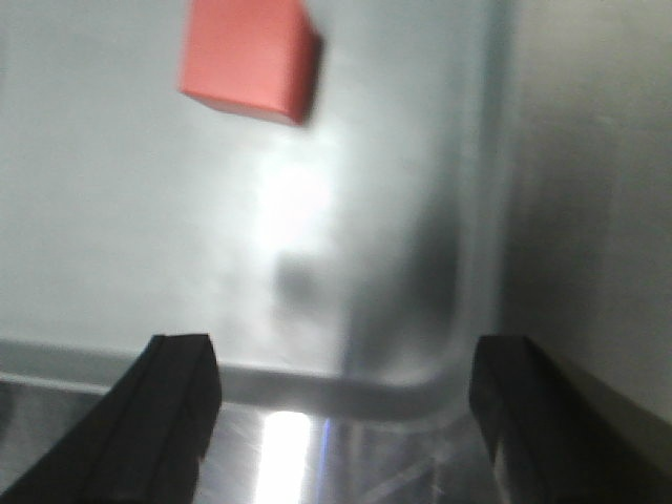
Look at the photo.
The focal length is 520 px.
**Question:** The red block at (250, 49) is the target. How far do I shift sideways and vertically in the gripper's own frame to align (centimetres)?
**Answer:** Left 3 centimetres, up 7 centimetres.

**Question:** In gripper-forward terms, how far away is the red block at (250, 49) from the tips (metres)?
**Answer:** 0.08 metres.

